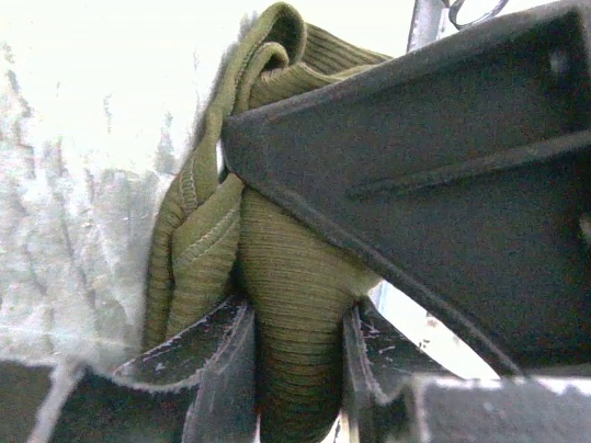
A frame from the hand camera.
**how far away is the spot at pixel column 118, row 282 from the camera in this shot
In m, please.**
The spot at pixel column 118, row 282 sits about 0.097 meters away.

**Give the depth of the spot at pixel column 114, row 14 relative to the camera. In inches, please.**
About 3.2 inches from the camera.

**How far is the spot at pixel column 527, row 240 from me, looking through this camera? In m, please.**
It's about 0.086 meters away.

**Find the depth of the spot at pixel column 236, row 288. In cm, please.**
It's about 11.9 centimeters away.

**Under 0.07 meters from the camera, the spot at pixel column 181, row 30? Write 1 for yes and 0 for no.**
0

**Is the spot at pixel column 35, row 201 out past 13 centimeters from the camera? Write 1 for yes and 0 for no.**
0

